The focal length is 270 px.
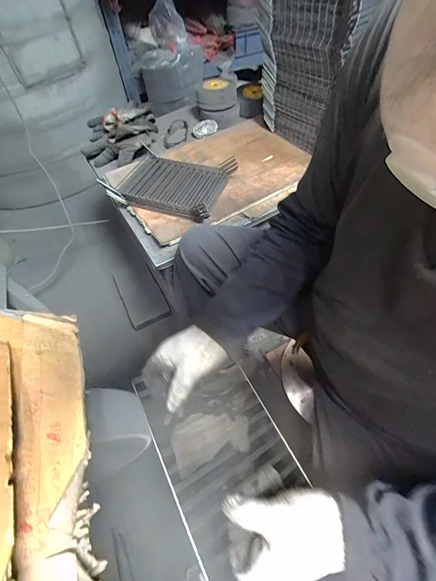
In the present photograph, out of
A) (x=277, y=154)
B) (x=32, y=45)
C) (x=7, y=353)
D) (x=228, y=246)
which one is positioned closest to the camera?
(x=7, y=353)

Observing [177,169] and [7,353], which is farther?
[177,169]

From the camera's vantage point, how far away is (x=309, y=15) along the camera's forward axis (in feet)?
2.168

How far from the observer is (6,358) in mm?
204

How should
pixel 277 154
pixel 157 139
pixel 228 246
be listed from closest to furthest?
pixel 228 246, pixel 277 154, pixel 157 139

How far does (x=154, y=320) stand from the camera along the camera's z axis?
1.073m

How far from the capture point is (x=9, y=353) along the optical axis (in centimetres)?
21.0

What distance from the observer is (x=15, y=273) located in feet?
4.121

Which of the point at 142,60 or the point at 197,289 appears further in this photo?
the point at 142,60

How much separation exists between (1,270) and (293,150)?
3.177 ft

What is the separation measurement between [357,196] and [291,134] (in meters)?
0.720

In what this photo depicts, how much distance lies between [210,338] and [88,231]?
1.028m

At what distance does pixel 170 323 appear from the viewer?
1.081 meters

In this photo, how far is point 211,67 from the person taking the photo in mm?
1873

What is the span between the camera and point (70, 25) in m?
1.287

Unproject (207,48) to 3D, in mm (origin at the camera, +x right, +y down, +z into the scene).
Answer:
(-75, -1680, 1873)

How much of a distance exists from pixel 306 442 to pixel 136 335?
694 mm

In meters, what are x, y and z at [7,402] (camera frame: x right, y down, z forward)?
(-0.143, 0.076, 0.183)

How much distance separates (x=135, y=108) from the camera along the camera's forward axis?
2.842ft

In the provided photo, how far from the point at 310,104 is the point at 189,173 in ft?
1.330

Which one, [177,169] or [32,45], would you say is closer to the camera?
[177,169]

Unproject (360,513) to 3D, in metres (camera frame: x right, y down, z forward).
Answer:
(0.150, 0.235, 0.284)

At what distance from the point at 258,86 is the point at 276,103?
0.667 ft
